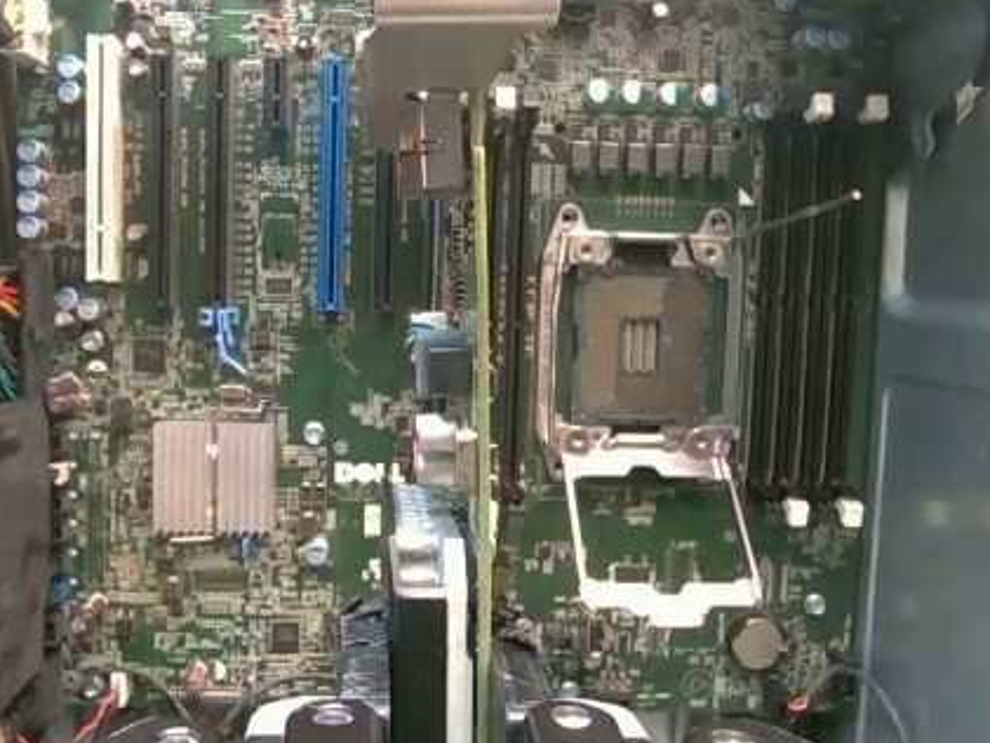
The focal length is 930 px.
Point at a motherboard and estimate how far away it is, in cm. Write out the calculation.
Position in the image: (264, 313)
Edge pixels: (54, 305), (877, 290)
Apparent size = sqrt((877 - 54)^2 + (305 - 290)^2) = 823 px
Physical size ≈ 30.6 cm
Depth = focal length * physical size / apparent size = 930 * 30.6 / 823 = 34.6 cm
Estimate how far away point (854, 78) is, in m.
0.341
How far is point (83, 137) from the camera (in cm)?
33.6
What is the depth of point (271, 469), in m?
0.344
